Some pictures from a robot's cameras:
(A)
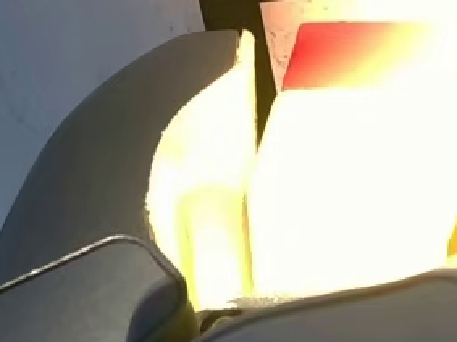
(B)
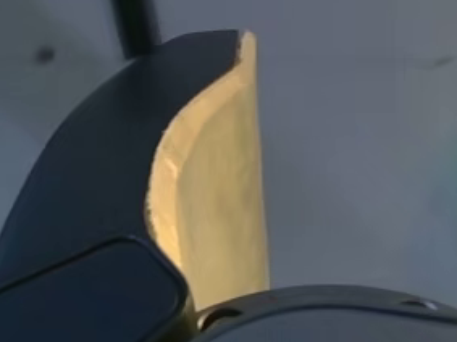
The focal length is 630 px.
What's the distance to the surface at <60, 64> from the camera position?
293 millimetres.
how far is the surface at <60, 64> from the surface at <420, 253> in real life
192 millimetres.
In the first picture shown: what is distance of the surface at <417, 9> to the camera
171 millimetres.
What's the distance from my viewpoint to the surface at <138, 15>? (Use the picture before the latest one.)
191 millimetres.
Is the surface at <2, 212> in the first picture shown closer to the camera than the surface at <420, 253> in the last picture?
Yep.
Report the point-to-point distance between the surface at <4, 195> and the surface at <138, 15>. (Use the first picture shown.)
103 millimetres.
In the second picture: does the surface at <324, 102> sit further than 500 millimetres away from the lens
Nope.
